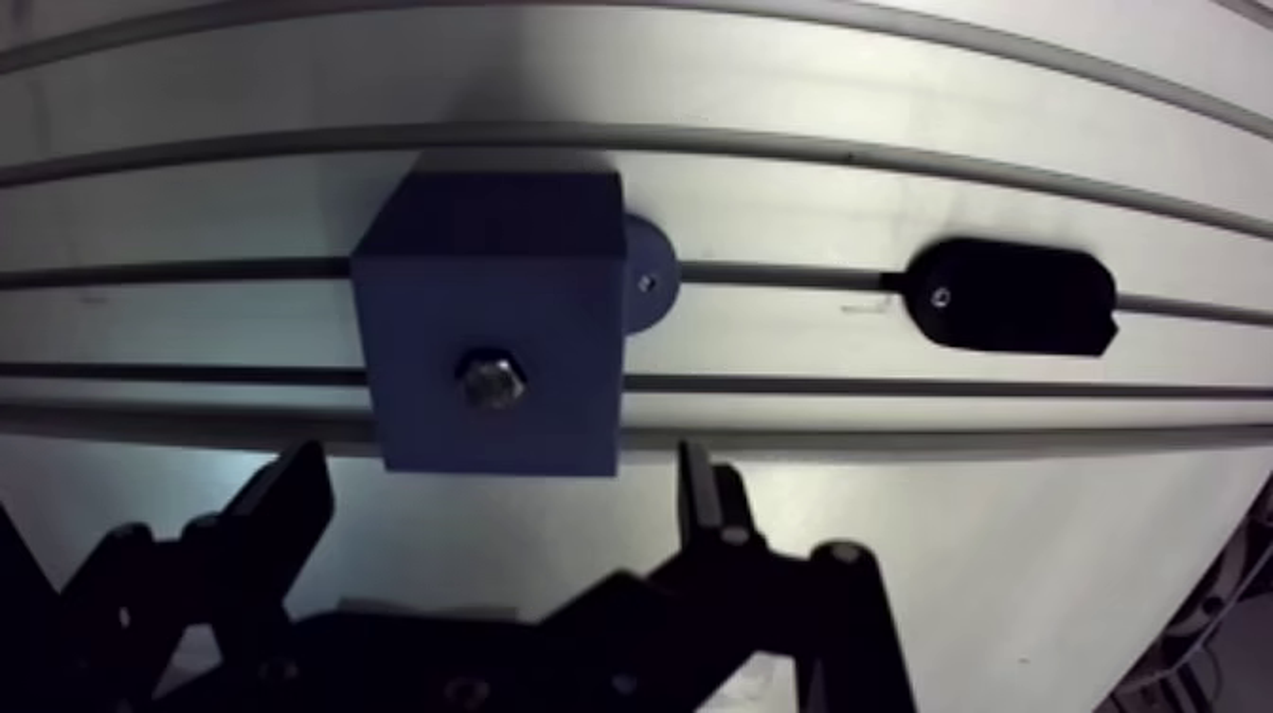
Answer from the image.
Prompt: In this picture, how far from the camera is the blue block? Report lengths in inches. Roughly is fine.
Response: 7 inches or so.

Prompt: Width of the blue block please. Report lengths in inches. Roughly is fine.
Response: 3 inches wide.

